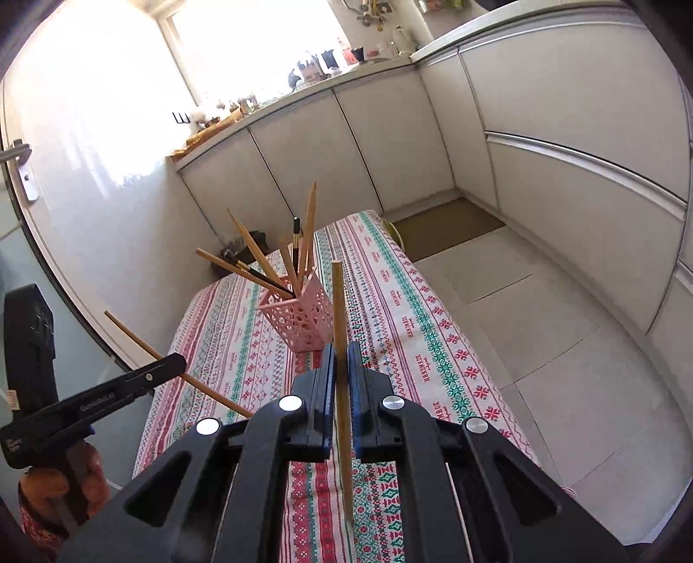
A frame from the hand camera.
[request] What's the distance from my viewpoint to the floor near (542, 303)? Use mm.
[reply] 609 mm
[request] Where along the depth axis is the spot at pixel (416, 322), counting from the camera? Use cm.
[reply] 35.5 cm
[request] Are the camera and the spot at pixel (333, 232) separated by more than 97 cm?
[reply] nope
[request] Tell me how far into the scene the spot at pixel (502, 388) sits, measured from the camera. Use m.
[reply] 0.505 m
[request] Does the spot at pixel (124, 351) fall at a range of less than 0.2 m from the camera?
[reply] nope
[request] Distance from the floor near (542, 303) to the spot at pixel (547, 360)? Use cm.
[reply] 19.2 cm
